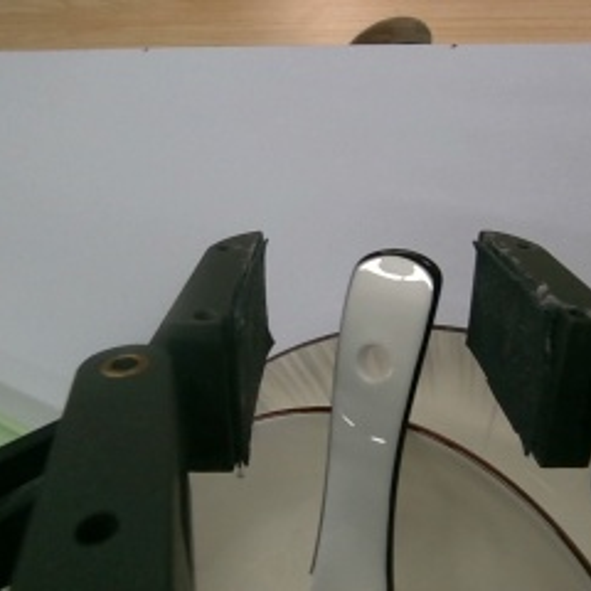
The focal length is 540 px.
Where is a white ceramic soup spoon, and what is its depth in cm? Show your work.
Position in the image: (373, 407)
Edges: (330, 415), (403, 427)
Span in the image = sqrt((403 - 330)^2 + (427 - 415)^2) = 74 px
Real span ≈ 1.4 cm
Depth = focal length * real span / span in the image = 540 * 1.4 / 74 = 10.2 cm
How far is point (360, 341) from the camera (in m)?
0.10
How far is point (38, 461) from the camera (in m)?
0.07
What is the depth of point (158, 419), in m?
0.06
